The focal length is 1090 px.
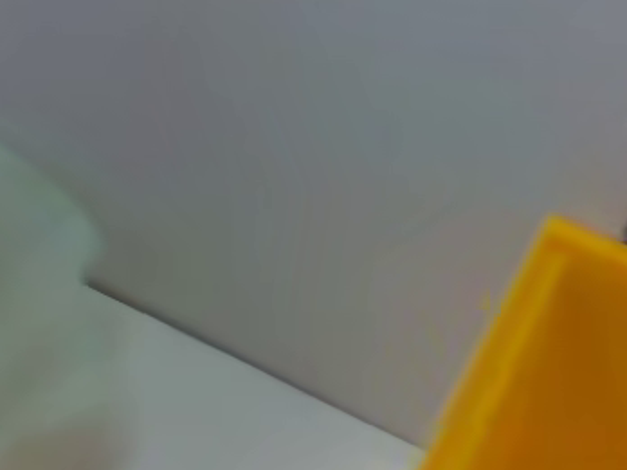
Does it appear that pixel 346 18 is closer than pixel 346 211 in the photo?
Yes

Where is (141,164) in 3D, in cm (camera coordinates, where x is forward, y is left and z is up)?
(38.5, 5.9, 2.4)

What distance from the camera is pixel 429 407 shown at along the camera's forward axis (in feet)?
1.27

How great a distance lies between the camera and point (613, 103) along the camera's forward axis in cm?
29.1

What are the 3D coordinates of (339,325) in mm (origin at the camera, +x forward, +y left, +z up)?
(382, -9, -32)

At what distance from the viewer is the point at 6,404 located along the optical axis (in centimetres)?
37.3

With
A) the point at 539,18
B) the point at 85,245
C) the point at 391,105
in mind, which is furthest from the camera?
the point at 85,245

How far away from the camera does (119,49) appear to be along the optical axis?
361mm

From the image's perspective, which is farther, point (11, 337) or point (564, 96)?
point (11, 337)

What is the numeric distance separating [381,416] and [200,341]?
0.08 meters

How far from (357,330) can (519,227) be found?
0.258 feet

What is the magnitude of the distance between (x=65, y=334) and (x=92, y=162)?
0.07 m

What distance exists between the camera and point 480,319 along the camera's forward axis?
353 millimetres

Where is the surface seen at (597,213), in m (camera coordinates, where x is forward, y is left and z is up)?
(0.313, -0.082, 0.006)

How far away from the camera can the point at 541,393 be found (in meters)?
0.34

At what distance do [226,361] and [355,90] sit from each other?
0.445 feet

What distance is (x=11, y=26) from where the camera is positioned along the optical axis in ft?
1.24

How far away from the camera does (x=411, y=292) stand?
35.8cm

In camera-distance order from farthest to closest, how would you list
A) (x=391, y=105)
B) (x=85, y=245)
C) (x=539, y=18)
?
(x=85, y=245), (x=391, y=105), (x=539, y=18)

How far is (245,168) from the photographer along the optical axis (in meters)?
0.36

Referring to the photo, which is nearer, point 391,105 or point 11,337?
point 391,105

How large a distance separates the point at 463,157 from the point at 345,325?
0.09m

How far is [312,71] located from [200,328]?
0.429 feet
